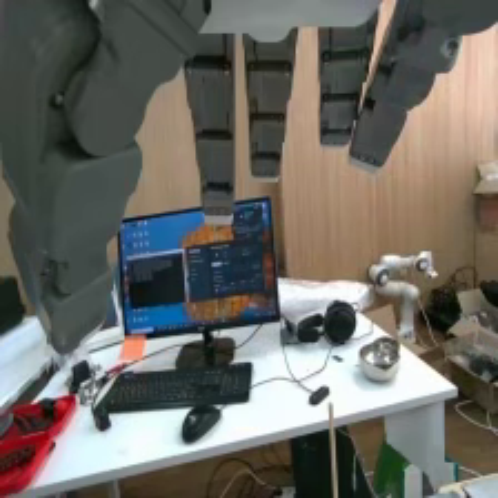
Operator: Should a claim that the monitor at (181, 274) takes up more space than the shiny metal bowl at (379, 361) be corrected?
Robot: No
Operator: Holding which one near the lens would let the robot see less of the scene, the shiny metal bowl at (379, 361) or the monitor at (181, 274)?
Robot: The monitor
Operator: Which side of the frame, right or left, is free of the shiny metal bowl at (379, 361)?
Robot: Left
Operator: Pushing the shiny metal bowl at (379, 361) leftward: does that bring it nearer the image centre?
Robot: Yes
